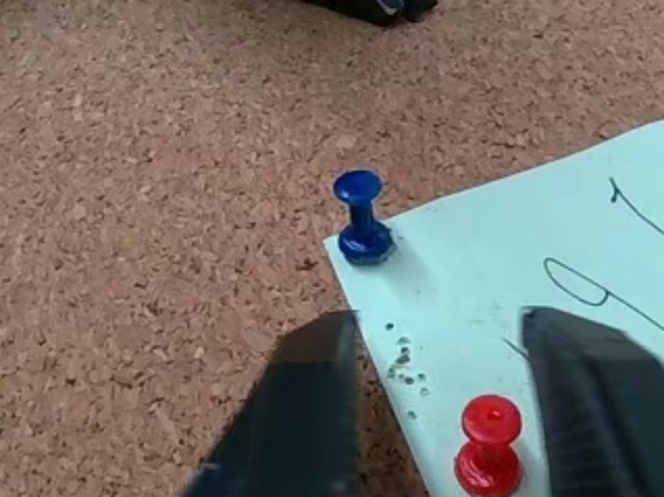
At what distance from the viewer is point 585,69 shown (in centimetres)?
14.2

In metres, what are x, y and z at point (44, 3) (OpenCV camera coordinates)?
(-0.058, -0.049, 0.167)

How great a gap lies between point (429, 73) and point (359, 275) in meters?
0.04

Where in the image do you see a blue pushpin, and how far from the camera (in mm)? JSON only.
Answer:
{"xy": [361, 219], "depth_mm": 117}

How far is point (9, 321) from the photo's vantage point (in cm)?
12.1

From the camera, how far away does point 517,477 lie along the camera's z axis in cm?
10.0

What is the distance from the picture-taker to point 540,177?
0.424 ft

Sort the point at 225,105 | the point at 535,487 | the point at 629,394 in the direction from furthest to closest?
the point at 225,105 > the point at 535,487 > the point at 629,394

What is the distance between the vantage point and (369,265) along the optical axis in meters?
0.12

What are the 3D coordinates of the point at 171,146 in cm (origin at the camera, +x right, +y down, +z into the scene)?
(-2.7, -1.7, 14.0)

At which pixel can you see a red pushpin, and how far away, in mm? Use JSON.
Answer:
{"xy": [490, 446], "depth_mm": 91}

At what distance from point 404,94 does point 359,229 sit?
0.04 metres

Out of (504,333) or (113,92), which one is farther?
(113,92)

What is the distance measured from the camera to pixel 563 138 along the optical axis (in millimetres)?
134

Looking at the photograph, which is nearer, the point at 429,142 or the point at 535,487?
the point at 535,487

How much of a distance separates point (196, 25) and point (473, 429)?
0.10 metres

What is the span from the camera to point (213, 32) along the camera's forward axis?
15.6cm

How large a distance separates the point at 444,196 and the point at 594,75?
0.04m

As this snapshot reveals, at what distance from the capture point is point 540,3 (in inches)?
6.07
